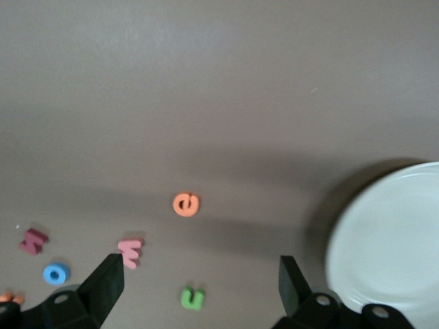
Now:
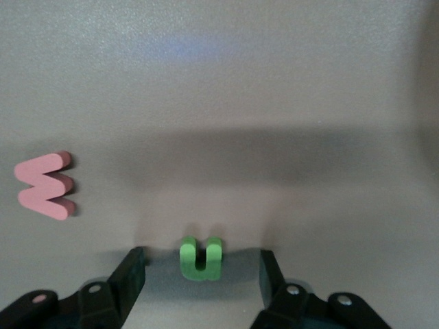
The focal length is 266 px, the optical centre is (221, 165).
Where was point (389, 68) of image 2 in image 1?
[292, 234]
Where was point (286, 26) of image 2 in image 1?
[250, 210]
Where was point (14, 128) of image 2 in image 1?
[122, 225]
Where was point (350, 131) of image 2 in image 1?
[272, 256]
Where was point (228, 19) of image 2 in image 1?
[226, 203]
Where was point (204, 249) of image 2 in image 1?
[194, 293]
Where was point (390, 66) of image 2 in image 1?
[293, 233]
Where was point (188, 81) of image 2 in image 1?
[204, 222]
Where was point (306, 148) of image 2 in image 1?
[251, 259]
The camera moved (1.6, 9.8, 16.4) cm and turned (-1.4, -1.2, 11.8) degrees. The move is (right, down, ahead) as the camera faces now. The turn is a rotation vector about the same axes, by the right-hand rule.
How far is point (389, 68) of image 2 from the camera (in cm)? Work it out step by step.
In image 1: (292, 234)
Lens distortion: small
Without the rotation = (292, 234) rotated by (1.4, 1.2, -11.8) degrees = (310, 211)
Parallax in y = 211 - 68 = 143 px
Pixels from centre = 211 - 165 = 46 px
Depth = (focal length * move down - pixels from centre * move ahead) / parallax = (266 * 9.8 - 46 * 16.4) / 143 = (2606.8 - 754.4) / 143 = 1852.4 / 143 = 13.0 cm
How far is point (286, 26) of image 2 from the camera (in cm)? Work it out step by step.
In image 1: (250, 210)
Lens distortion: small
Without the rotation = (250, 210) rotated by (1.4, 1.2, -11.8) degrees = (263, 196)
Parallax in y = 196 - 26 = 170 px
Pixels from centre = 196 - 165 = 31 px
Depth = (focal length * move down - pixels from centre * move ahead) / parallax = (266 * 9.8 - 31 * 16.4) / 170 = (2606.8 - 508.4) / 170 = 2098.4 / 170 = 12.3 cm
